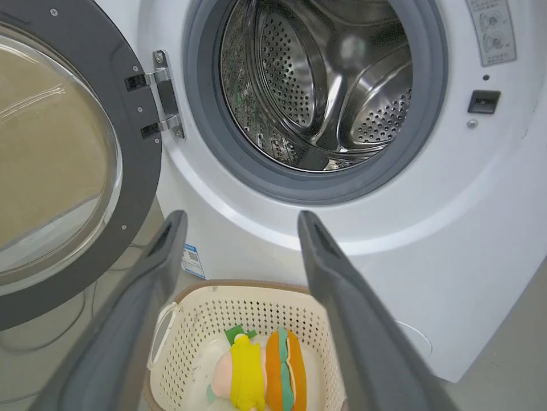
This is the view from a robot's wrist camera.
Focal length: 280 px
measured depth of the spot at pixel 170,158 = 19.6 in
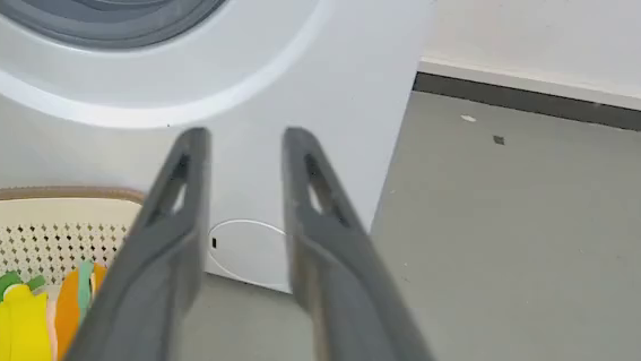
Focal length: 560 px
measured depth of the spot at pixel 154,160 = 21.5 in
